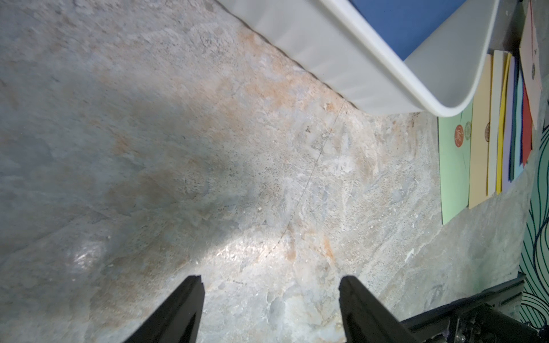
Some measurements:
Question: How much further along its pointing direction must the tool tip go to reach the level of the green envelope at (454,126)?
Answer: 20.2 cm

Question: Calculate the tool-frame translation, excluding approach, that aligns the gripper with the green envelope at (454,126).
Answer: right 25.4 cm, up 2.4 cm

